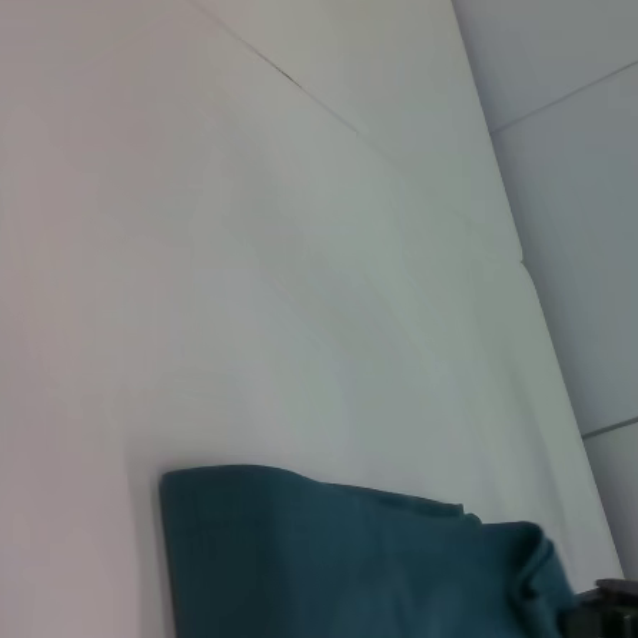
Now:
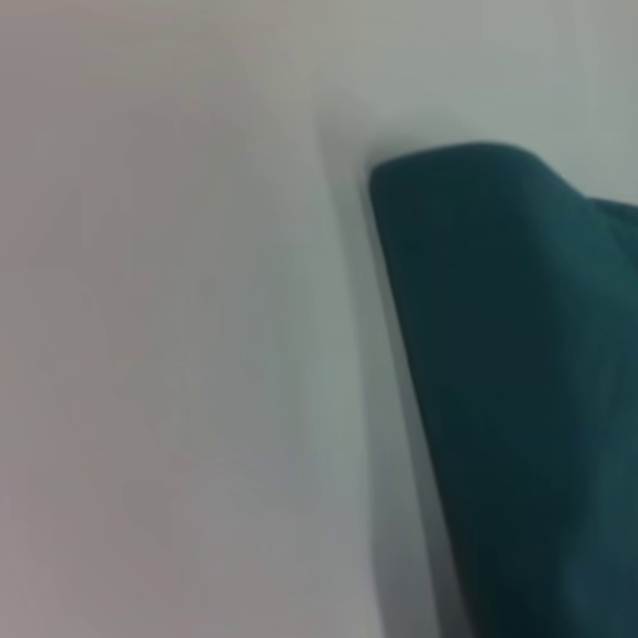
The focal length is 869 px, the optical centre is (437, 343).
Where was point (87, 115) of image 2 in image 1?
[21, 387]
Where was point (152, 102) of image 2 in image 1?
[57, 380]
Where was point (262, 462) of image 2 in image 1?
[104, 611]
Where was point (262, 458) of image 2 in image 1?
[104, 608]
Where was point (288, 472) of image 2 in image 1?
[119, 620]
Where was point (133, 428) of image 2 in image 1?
[30, 580]
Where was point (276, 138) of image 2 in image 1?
[128, 402]
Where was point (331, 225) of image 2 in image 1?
[158, 459]
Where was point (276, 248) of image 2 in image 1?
[123, 472]
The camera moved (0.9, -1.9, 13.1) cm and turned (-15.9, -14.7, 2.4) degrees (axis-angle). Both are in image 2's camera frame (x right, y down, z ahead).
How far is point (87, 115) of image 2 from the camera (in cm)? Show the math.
In image 1: (21, 387)
Lens distortion: small
Without the rotation = (21, 387) rotated by (15.9, 14.7, -2.4) degrees = (262, 160)
Disparity in x = 262 - 87 = 175 px
Pixels from centre = 262 - 437 = -175 px
Depth = (focal length * move right - pixels from centre * move ahead) / disparity = (869 * 0.9 - (-175) * 13.1) / 175 = (782.1 - (-2292.5)) / 175 = 3074.6 / 175 = 17.6 cm
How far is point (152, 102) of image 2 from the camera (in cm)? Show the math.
In image 1: (57, 380)
Lens distortion: small
Without the rotation = (57, 380) rotated by (15.9, 14.7, -2.4) degrees = (293, 151)
Disparity in x = 293 - 152 = 141 px
Pixels from centre = 293 - 437 = -144 px
Depth = (focal length * move right - pixels from centre * move ahead) / disparity = (869 * 0.9 - (-144) * 13.1) / 141 = (782.1 - (-1886.4)) / 141 = 2668.5 / 141 = 18.9 cm
